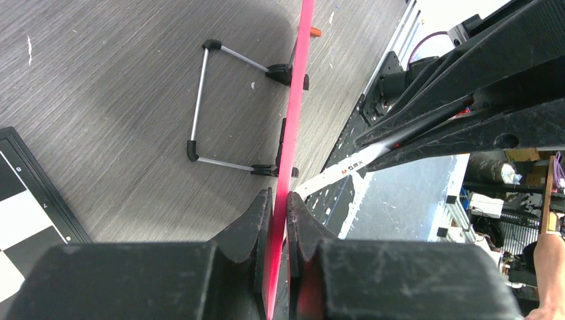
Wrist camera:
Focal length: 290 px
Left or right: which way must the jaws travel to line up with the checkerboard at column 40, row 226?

left

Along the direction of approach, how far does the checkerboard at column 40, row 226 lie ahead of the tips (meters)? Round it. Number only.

0.03

